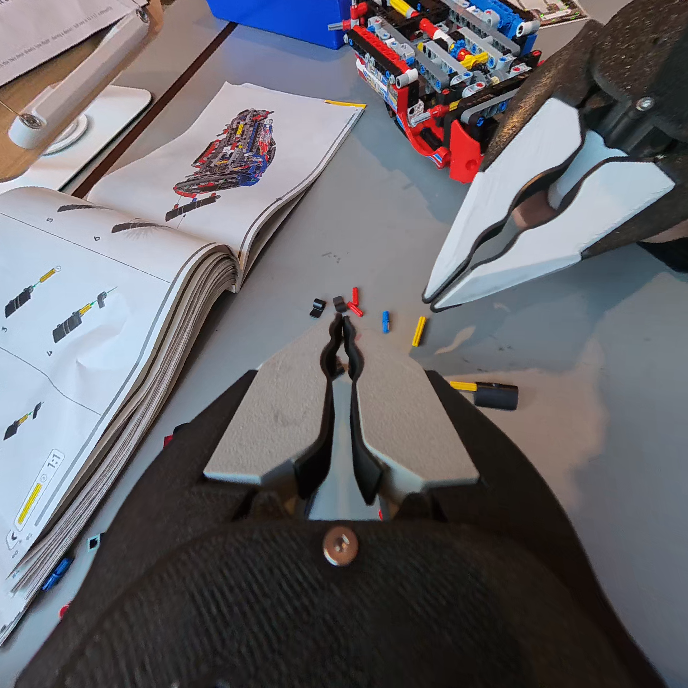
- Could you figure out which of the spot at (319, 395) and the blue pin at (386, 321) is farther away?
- The blue pin at (386, 321).
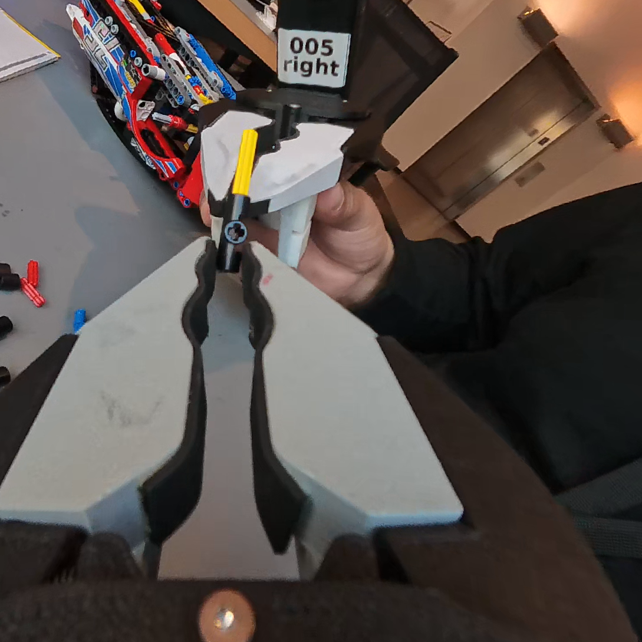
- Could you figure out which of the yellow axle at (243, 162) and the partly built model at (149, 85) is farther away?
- The partly built model.
